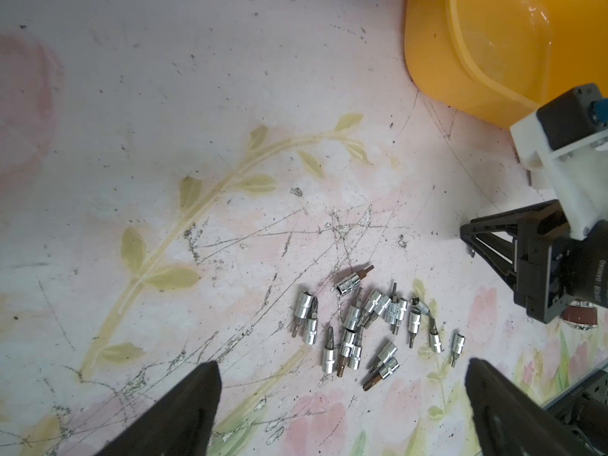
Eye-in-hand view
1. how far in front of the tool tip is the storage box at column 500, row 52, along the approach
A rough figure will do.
Something like 0.27 m.
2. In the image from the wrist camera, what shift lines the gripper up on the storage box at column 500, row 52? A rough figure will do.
It needs 0.17 m right and 0.12 m up.
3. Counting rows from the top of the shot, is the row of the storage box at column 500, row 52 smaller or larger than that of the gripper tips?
The row number is smaller for the storage box at column 500, row 52.
